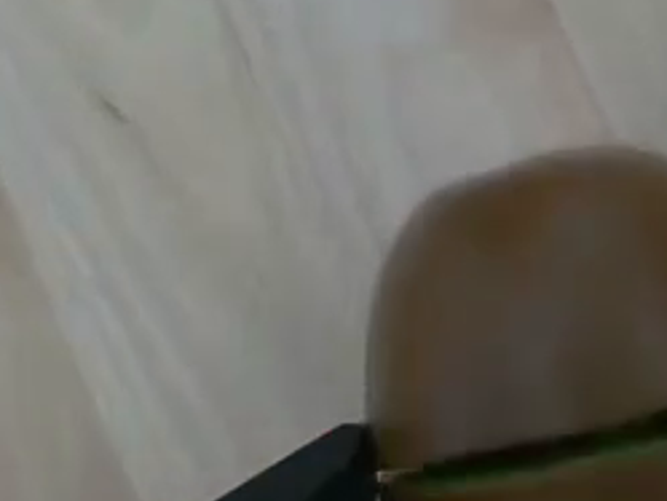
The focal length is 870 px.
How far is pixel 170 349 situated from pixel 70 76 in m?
0.046

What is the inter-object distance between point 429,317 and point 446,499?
20 millimetres

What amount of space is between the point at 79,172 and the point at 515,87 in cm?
7.1

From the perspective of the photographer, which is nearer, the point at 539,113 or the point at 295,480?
the point at 295,480

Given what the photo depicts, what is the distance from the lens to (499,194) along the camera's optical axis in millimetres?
96

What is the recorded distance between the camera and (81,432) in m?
0.149

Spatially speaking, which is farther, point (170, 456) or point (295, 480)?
point (170, 456)

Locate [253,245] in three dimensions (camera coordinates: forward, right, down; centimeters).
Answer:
(14.0, -1.2, -0.1)

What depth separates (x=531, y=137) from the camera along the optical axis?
0.126 metres

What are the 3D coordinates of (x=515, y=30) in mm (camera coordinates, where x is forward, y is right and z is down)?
(128, 27, -32)

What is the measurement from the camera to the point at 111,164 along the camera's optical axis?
14.9 centimetres

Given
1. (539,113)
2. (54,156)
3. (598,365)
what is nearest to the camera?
(598,365)

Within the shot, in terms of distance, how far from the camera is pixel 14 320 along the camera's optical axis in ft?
0.504

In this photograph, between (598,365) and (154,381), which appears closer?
(598,365)

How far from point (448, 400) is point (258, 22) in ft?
0.247

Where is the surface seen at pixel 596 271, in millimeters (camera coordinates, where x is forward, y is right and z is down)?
(87, 27, 2)

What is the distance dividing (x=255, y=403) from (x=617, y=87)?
0.073 metres

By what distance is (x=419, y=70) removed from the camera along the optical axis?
13.2 cm

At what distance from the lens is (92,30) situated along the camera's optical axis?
151mm

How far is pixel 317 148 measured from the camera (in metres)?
0.137

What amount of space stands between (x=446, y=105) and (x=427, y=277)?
43mm

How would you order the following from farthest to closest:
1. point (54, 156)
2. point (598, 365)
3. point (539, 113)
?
1. point (54, 156)
2. point (539, 113)
3. point (598, 365)

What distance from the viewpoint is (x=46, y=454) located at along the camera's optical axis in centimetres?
15.1
